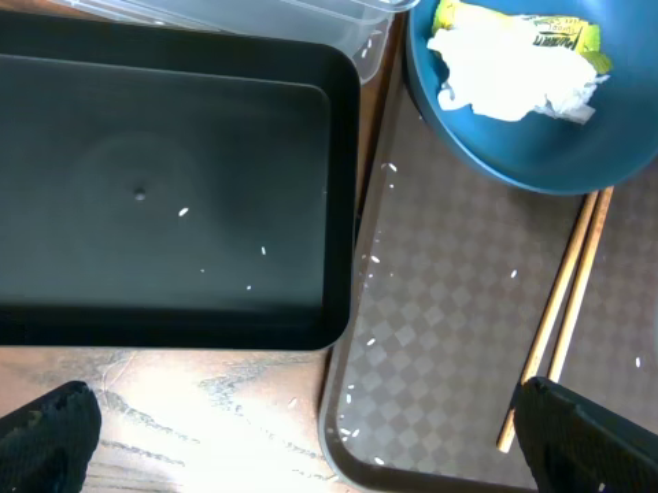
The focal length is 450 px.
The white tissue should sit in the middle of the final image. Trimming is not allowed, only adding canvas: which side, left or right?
right
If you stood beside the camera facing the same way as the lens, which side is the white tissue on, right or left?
right
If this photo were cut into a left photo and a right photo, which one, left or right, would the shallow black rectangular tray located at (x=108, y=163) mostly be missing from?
right
